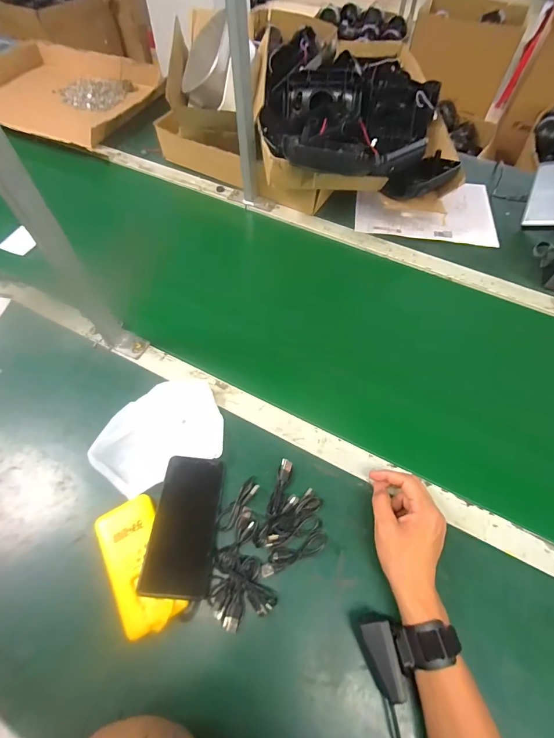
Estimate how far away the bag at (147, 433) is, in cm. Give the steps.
Edges: (91, 466), (217, 406)
True size across the view ≈ 19.3 cm
Apparent size = √((217 - 91)² + (466 - 406)²) = 140 px
Focal length ≈ 350 px
Distance from the camera = focal length · true size / apparent size = 350 · 19.3 / 140 = 48.2 cm
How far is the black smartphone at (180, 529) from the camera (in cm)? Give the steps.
Edges: (200, 458), (169, 598)
True size across the view ≈ 18.1 cm
Apparent size = √((200 - 169)² + (598 - 458)²) = 143 px
Distance from the camera = focal length · true size / apparent size = 350 · 18.1 / 143 = 44.3 cm
